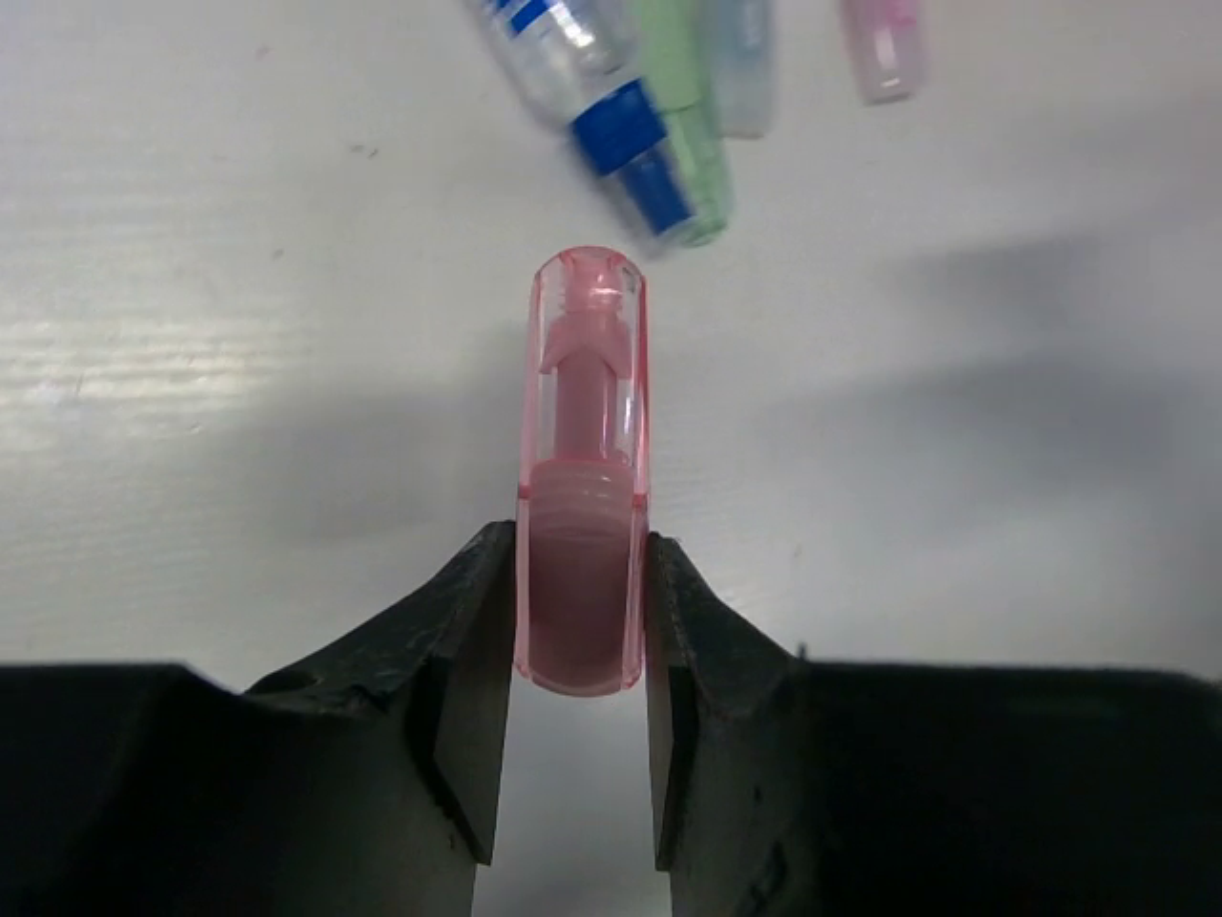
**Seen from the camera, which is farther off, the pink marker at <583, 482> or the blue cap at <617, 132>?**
the blue cap

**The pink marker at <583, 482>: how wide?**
approx. 22mm

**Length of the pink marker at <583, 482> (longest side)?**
approx. 78mm

